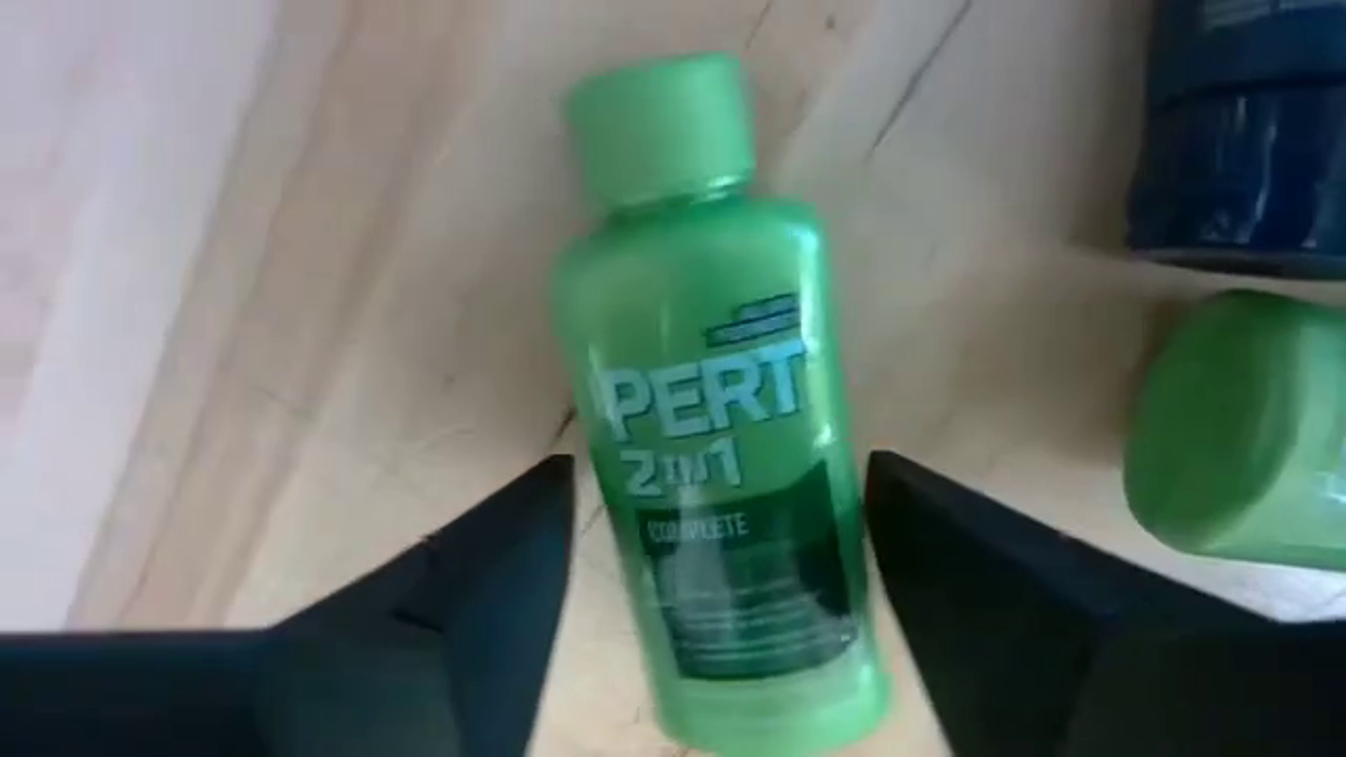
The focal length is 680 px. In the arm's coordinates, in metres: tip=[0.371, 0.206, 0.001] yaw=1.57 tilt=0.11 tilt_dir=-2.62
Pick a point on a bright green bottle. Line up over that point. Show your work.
Bright green bottle: pixel (714, 400)
Going straight down, the gripper lands at: (741, 497)
Offset right in the image: about -0.004 m
Offset up in the image: about 0.021 m
Image right, in the arm's axes = (cos(yaw), sin(yaw)) = (cos(1.57), sin(1.57)) = (0.001, 1.000)
Image up, in the arm's axes = (-sin(yaw), cos(yaw)) = (-1.000, 0.001)
Move = offset right * image right + offset up * image up = -0.004 * (0.001, 1.000) + 0.021 * (-1.000, 0.001) = (-0.021, -0.004) m
Goal = tip + move = (0.371, 0.206) + (-0.021, -0.004) = (0.350, 0.202) m
Distance to move = sqrt((-0.021)^2 + (-0.004)^2) = 0.021 m
Lined up before the move (within 0.02 m)? 0.021 >= 0.02, so no
